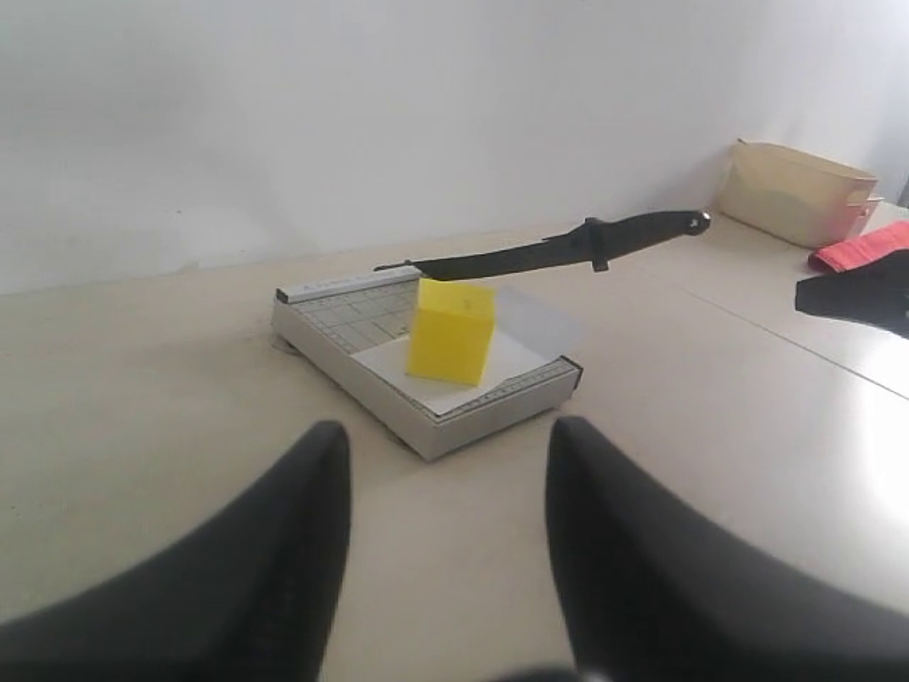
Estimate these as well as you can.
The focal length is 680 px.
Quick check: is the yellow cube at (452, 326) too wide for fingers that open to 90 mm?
no

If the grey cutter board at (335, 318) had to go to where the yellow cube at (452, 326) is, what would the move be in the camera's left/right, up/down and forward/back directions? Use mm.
right by 102; down by 4; back by 79

